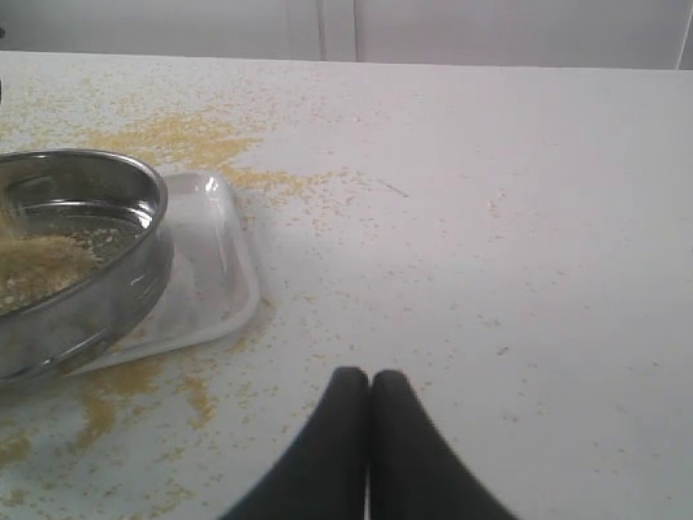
Taking the spot at (384, 441) as the reference, the spot at (317, 198) is farther away by 39.6 cm.
The actual distance between the spot at (505, 419) and the spot at (7, 261) is close to 31.4 cm.
From the lens, the spot at (7, 261) is about 41.1 cm away.
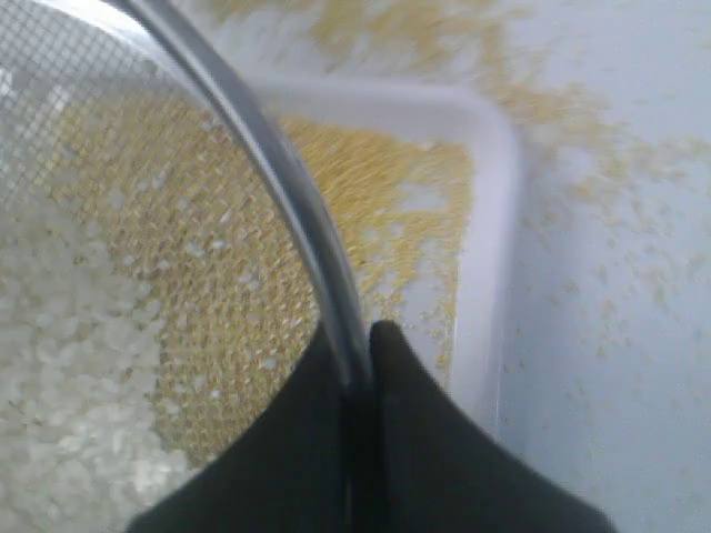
Taking the spot at (287, 471) as the reference, the spot at (456, 52) is farther away by 14.0 cm.
The actual distance between the spot at (287, 471) and the spot at (430, 273) is close to 14.7 cm.
From the lens, the spot at (514, 60) is about 21.0 cm away.
